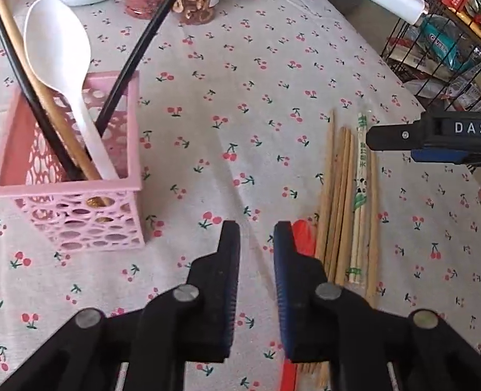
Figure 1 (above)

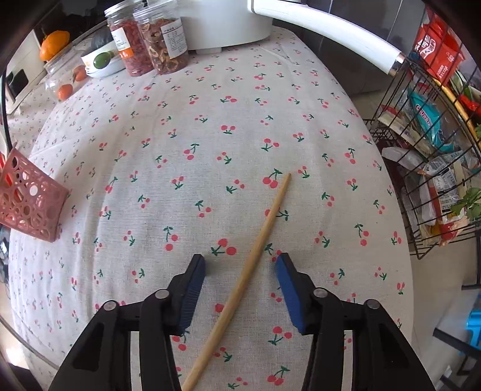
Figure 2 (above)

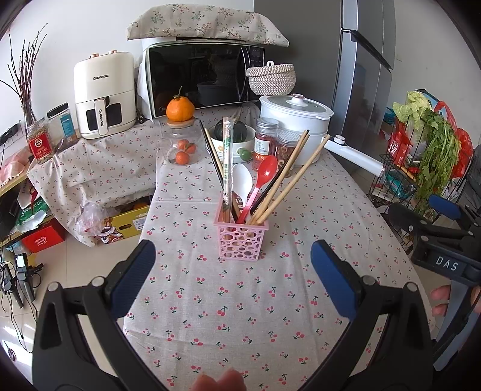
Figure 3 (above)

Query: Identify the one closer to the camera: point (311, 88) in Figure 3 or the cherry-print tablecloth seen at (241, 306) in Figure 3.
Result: the cherry-print tablecloth seen at (241, 306) in Figure 3
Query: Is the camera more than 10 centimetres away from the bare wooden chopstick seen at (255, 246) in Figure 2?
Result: yes
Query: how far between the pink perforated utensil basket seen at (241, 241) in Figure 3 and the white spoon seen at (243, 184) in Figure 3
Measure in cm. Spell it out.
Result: nine centimetres
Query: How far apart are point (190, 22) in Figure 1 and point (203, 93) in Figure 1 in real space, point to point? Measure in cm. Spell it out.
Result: twelve centimetres
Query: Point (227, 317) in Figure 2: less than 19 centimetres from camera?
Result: yes
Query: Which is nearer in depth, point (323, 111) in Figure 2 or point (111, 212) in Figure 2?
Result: point (111, 212) in Figure 2
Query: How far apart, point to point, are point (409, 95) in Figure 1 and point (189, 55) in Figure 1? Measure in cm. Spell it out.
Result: twenty-nine centimetres
